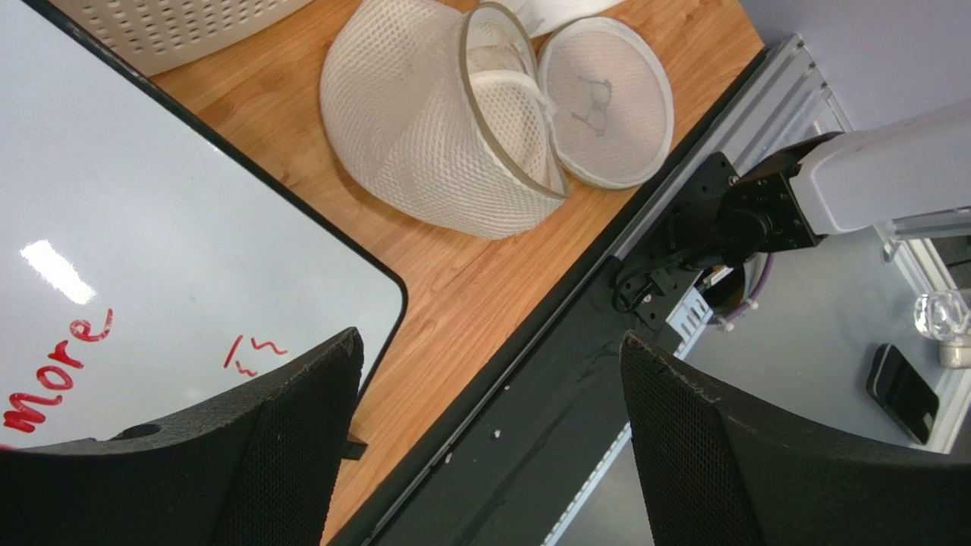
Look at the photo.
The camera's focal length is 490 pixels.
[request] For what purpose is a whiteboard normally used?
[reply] It is normally used for writing or drawing with erasable markers.
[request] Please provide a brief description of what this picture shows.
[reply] A gripper is positioned above a wooden surface holding a whiteboard with red writing and white mesh bags, with part of a robotic mechanism and a dark phone-like object visible on the right.
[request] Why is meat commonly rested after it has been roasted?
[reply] Resting helps the meat retain its juices when it is carved.
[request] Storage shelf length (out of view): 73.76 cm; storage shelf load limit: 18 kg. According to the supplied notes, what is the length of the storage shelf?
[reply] 73.76 cm
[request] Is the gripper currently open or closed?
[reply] It is open.
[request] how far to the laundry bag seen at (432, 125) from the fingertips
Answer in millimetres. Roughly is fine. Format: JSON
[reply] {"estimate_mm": 189}
